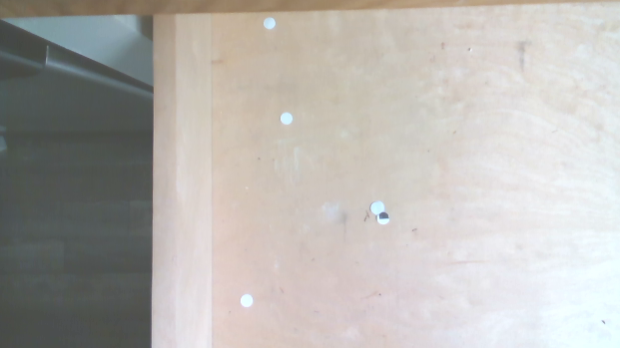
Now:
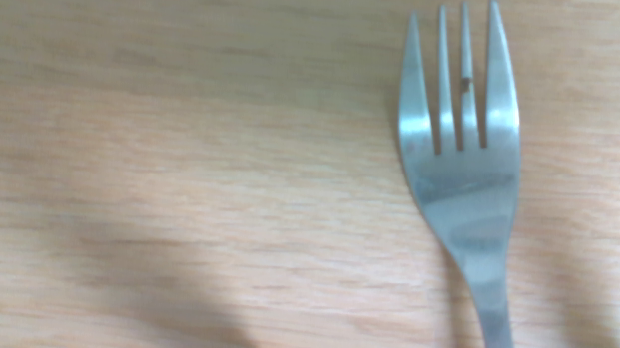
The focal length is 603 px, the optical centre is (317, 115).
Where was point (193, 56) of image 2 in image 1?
out of view
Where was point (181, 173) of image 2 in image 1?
out of view
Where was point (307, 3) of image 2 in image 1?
out of view
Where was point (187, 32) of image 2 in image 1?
out of view
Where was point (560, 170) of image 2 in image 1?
out of view
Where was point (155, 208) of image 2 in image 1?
out of view
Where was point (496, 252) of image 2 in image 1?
out of view
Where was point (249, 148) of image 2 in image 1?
out of view
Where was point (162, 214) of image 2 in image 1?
out of view
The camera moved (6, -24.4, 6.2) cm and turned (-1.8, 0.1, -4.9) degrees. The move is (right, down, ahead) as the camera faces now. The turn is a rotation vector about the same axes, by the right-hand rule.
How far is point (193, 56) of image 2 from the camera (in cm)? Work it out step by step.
Same point in image 1: out of view, so can't triangulate
Estimated depth ≈ 15.1 cm
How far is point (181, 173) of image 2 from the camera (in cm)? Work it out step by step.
Same point in image 1: out of view, so can't triangulate
Estimated depth ≈ 14.9 cm
